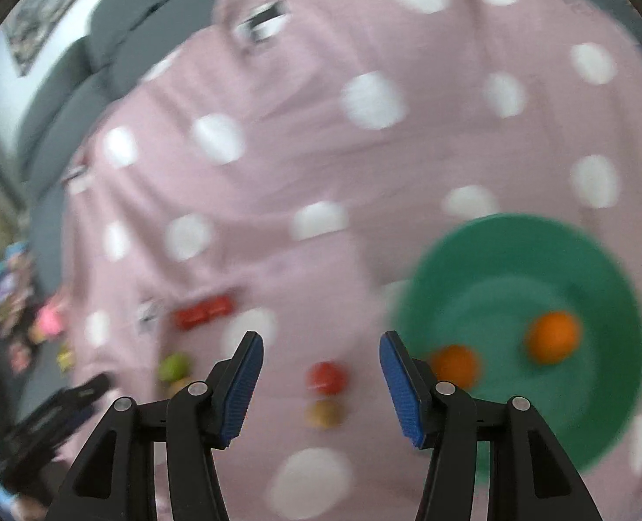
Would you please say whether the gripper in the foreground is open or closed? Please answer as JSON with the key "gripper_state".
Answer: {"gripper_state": "open"}
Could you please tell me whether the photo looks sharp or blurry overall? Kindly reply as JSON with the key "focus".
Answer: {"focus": "blurry"}
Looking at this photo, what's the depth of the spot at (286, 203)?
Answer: 0.359 meters
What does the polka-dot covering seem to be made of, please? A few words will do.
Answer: Soft fabric
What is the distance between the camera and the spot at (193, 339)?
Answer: 0.324 meters
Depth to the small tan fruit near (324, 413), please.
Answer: 0.191 meters
